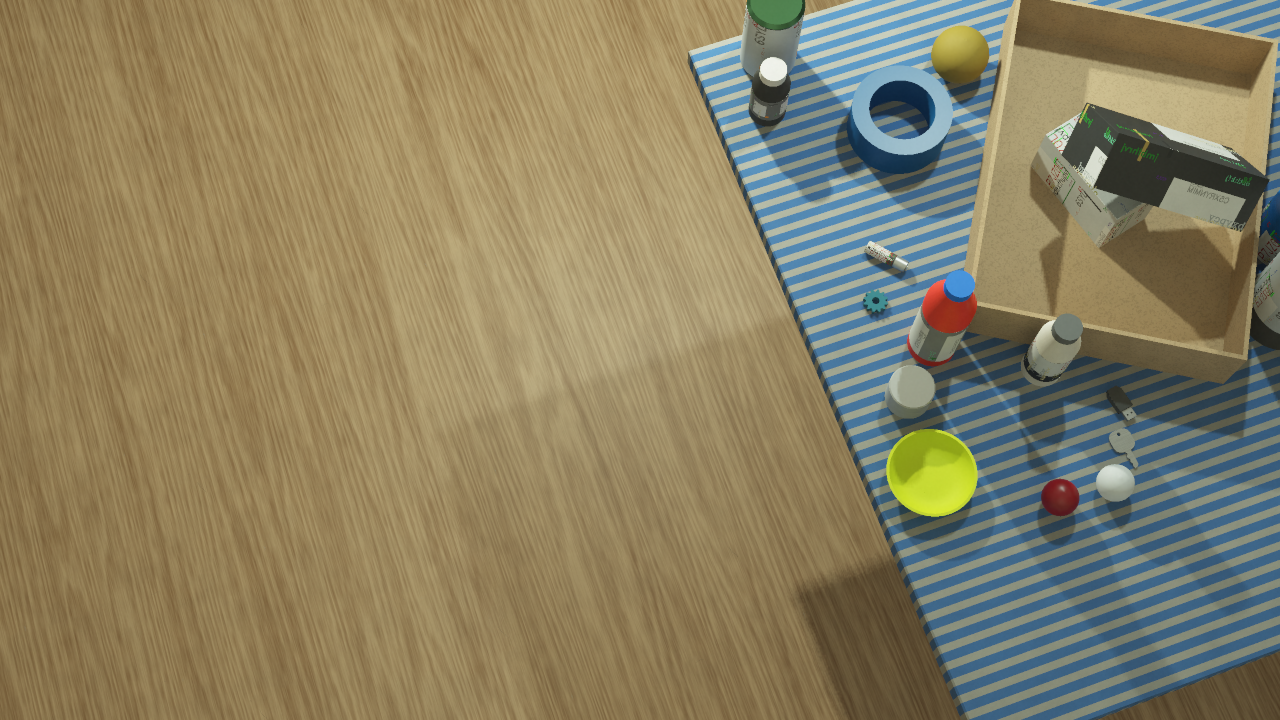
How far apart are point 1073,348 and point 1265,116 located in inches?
15.06

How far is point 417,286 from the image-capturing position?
2.70 m

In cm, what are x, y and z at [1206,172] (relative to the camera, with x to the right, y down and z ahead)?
(59.1, -19.6, 174.7)

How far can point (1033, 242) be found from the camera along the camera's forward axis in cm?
190.0

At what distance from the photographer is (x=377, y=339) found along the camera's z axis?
2.67 metres

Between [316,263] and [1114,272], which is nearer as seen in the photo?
[1114,272]

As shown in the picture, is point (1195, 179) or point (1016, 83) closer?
point (1195, 179)

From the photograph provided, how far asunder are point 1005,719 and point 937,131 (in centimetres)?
65.4

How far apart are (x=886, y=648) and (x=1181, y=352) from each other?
86.1 cm

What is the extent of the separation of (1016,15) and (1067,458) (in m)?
0.51

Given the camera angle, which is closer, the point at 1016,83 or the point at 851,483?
the point at 1016,83

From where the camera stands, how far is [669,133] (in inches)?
110.23

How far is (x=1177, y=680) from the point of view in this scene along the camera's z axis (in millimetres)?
1732

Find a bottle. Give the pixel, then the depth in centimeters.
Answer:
[1052, 350], 175.8 centimeters

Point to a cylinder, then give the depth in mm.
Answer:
(910,391), 1802 mm

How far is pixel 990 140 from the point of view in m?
1.89

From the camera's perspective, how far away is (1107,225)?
6.076ft

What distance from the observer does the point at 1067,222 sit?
190.9cm

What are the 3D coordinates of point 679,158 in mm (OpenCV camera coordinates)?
(66, -335, 2784)
